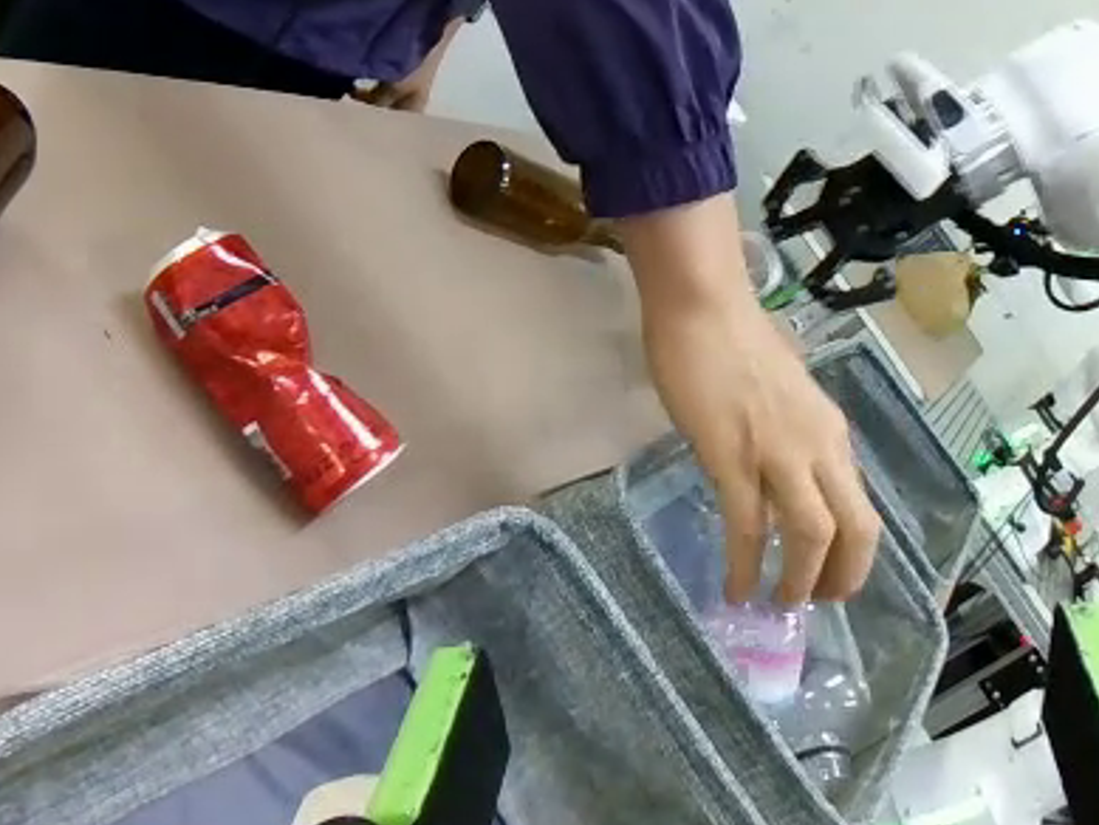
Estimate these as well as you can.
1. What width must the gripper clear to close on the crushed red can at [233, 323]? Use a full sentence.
A gripper closing on the crushed red can at [233, 323] needs an opening of about 5.0 centimeters.
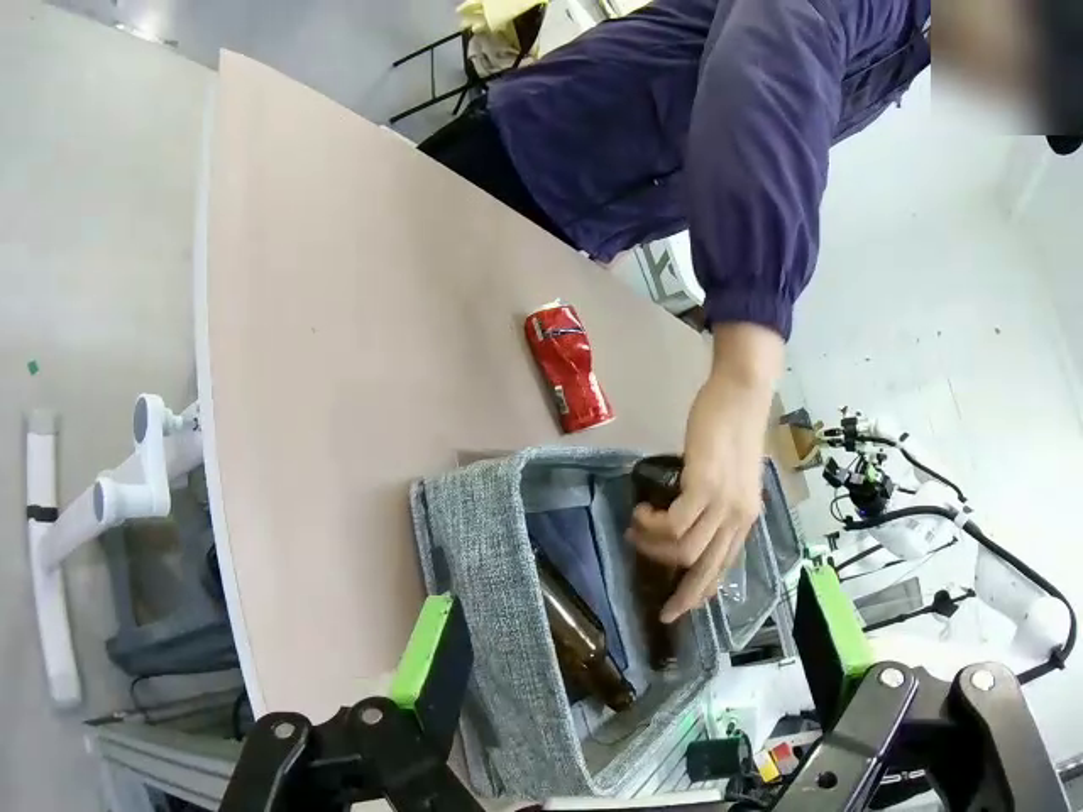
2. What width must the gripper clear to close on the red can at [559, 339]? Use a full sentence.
A gripper closing on the red can at [559, 339] needs an opening of about 5.1 centimeters.
